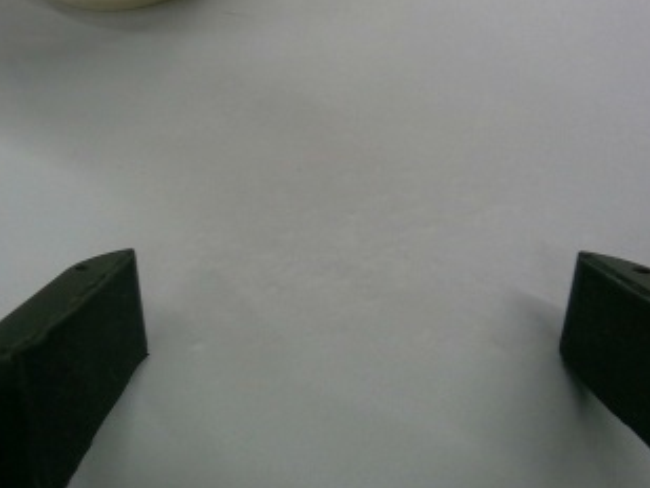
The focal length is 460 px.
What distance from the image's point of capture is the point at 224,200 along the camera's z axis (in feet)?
0.407

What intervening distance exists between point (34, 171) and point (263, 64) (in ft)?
0.247

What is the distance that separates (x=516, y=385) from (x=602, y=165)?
7.1 centimetres

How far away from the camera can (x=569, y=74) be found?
147 mm

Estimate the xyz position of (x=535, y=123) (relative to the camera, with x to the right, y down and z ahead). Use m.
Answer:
(0.063, -0.036, 0.139)

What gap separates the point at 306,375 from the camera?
0.106 meters

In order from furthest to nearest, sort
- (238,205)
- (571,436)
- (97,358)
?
(238,205), (571,436), (97,358)

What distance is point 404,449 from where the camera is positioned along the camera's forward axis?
0.329 ft

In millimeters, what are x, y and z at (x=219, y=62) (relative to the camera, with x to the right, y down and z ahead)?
(-34, -58, 145)

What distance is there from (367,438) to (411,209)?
0.059 meters

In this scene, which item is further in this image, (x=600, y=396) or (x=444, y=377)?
(x=444, y=377)

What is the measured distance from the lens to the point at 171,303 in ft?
0.366

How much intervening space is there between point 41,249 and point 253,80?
0.078 metres

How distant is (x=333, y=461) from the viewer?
0.099 m

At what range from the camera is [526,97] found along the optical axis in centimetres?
14.3

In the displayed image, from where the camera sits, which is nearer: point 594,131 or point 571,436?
point 571,436

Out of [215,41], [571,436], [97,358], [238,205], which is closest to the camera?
[97,358]

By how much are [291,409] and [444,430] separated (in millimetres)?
34

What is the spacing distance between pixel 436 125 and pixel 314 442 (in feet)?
0.309

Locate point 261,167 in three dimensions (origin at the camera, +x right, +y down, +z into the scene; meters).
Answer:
(-0.018, -0.022, 0.129)

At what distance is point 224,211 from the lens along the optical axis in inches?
4.84

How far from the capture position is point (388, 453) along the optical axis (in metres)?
0.100
